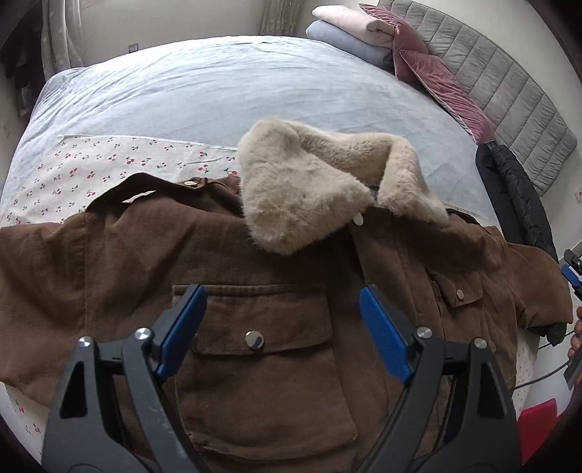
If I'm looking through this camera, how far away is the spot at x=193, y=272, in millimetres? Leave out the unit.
158
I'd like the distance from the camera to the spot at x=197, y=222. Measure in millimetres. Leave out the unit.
167
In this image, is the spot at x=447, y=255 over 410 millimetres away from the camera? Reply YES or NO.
NO
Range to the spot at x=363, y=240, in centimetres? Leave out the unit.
19.3
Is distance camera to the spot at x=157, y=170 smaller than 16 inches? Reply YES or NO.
YES
